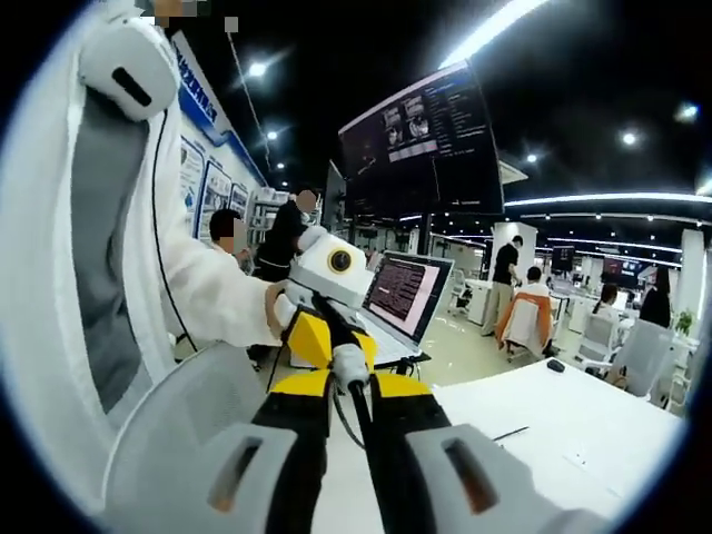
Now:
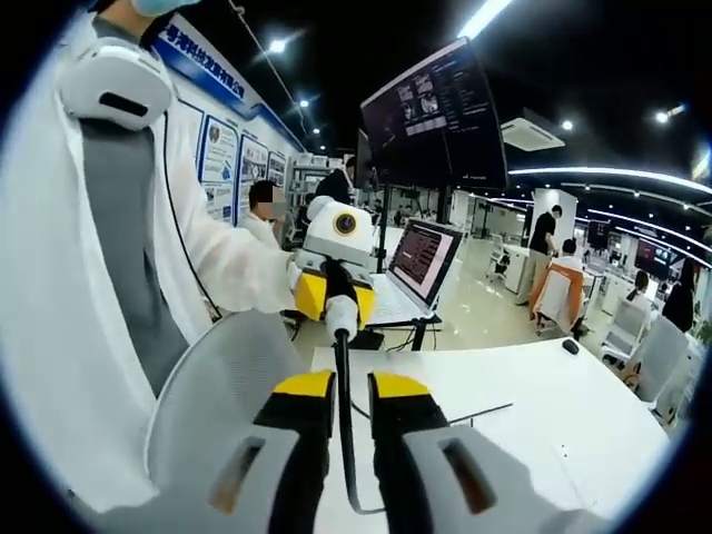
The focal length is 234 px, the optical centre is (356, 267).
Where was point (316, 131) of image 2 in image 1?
[280, 166]
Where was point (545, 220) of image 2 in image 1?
[507, 252]
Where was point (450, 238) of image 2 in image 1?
[435, 269]
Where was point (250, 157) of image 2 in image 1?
[214, 186]
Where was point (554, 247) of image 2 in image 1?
[518, 277]
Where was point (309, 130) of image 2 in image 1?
[274, 165]
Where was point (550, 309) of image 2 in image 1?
[519, 336]
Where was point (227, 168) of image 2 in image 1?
[190, 195]
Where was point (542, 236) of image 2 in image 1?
[505, 267]
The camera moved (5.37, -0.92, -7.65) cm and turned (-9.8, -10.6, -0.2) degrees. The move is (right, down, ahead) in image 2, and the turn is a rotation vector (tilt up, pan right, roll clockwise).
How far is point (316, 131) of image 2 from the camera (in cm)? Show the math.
Match in image 1: (280, 166)
Lens distortion: too large to triangulate
Depth ≈ 387.0 cm
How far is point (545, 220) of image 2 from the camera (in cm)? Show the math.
Match in image 1: (507, 252)
Lens distortion: too large to triangulate
Depth ≈ 256.7 cm
